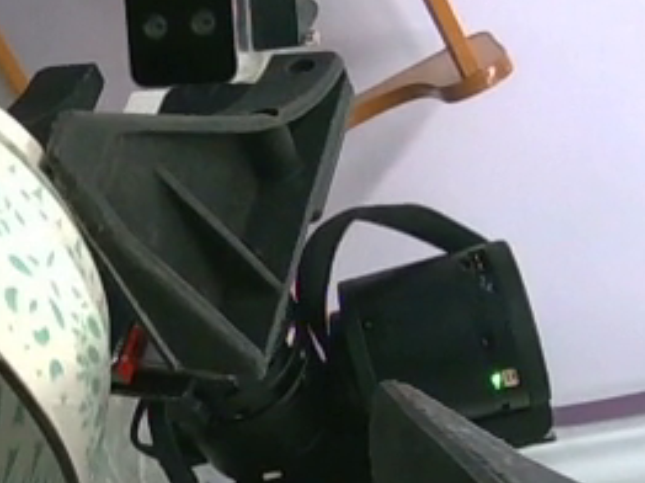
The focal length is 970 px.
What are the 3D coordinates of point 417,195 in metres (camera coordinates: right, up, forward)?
(0.064, 0.032, 0.713)

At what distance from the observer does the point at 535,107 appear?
69.3 cm

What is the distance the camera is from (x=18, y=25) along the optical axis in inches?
26.13

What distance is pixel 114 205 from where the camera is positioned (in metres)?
0.192

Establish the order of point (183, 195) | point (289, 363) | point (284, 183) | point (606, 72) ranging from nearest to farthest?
1. point (183, 195)
2. point (284, 183)
3. point (289, 363)
4. point (606, 72)

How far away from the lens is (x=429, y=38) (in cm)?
68.8

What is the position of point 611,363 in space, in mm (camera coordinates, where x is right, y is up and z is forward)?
(205, -89, 743)

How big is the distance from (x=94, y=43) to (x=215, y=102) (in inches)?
16.05

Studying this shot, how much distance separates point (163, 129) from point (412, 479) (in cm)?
10.7

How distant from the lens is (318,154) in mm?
262

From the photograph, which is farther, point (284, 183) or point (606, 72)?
point (606, 72)

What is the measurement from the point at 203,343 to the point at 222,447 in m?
0.122

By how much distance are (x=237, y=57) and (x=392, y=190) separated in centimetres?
39.9

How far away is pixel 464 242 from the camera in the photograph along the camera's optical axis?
35.3 cm

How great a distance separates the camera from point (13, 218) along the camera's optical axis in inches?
5.45

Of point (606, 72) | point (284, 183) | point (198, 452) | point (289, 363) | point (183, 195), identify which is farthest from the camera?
point (606, 72)

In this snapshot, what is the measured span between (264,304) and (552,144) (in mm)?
501

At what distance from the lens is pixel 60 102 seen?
0.929 feet

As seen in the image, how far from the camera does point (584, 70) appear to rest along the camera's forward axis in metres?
0.687

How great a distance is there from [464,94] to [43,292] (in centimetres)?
44.5

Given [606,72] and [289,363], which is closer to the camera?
[289,363]

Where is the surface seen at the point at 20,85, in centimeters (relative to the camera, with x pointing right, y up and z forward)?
(-21.2, 11.1, 66.2)

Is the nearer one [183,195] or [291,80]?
[183,195]
